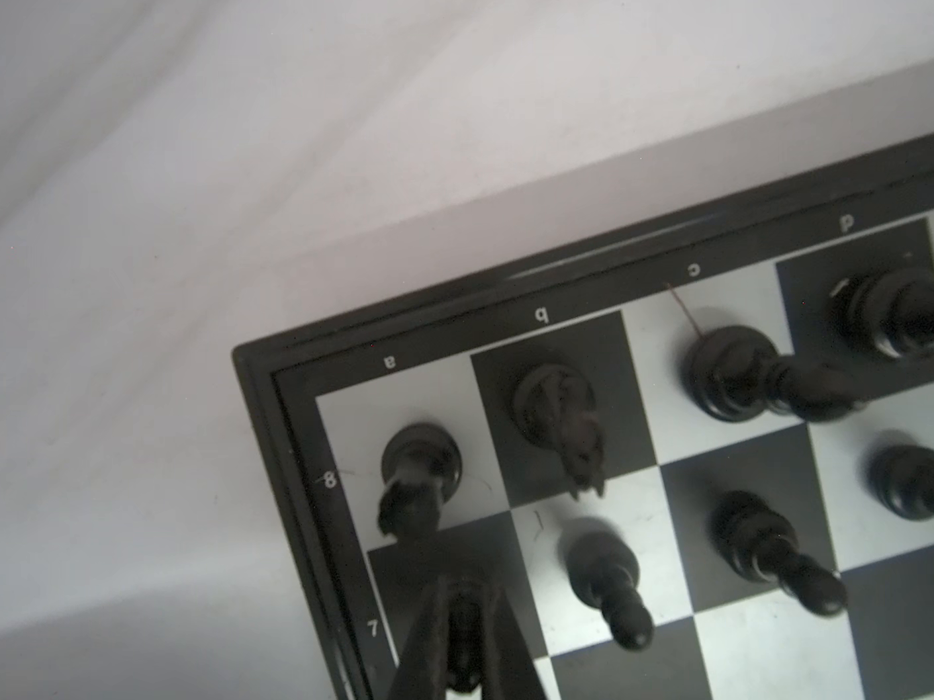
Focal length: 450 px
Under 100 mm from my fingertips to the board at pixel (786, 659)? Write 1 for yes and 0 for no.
1
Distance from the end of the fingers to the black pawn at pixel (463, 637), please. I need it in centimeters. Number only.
0.7
